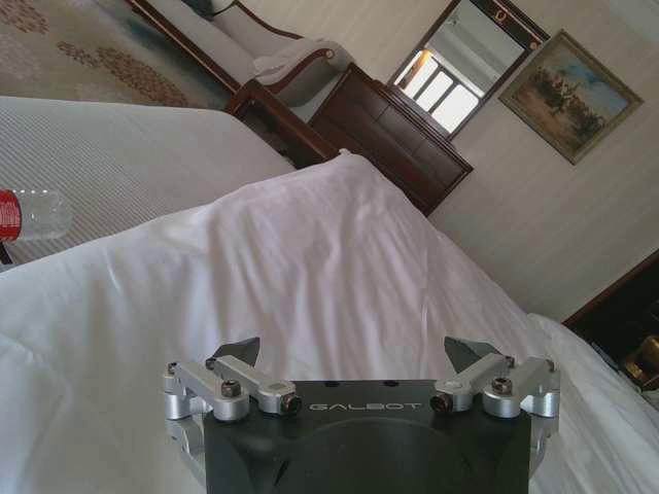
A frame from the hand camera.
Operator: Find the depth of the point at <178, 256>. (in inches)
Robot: Around 16 in.
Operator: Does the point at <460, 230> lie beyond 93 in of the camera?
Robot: yep
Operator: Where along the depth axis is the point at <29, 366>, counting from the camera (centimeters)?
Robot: I'd estimate 23 cm.
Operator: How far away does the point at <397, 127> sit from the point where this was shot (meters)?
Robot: It's about 2.97 m away.
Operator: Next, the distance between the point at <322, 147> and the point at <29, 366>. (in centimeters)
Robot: Roughly 147 cm in a straight line.
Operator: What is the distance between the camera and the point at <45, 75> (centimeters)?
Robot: Estimated at 175 cm.
